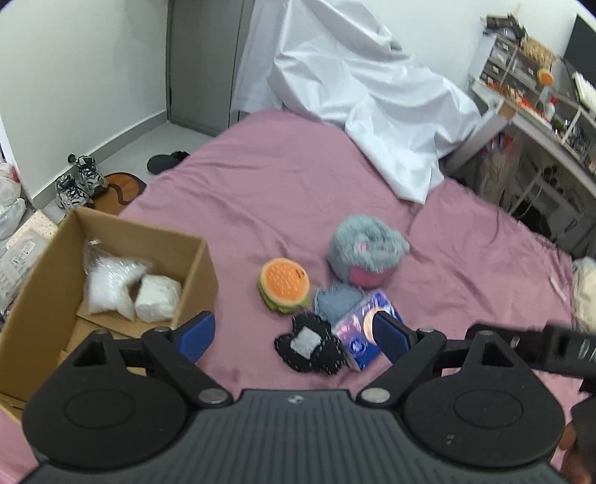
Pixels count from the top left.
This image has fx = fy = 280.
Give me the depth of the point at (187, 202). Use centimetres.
34.8 centimetres
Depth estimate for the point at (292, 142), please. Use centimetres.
48.7 centimetres
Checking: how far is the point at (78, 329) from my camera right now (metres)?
0.214 metres
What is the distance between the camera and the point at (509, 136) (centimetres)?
63.6 centimetres
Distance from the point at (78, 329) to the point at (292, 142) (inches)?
17.7 inches
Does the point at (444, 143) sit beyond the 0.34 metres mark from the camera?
yep
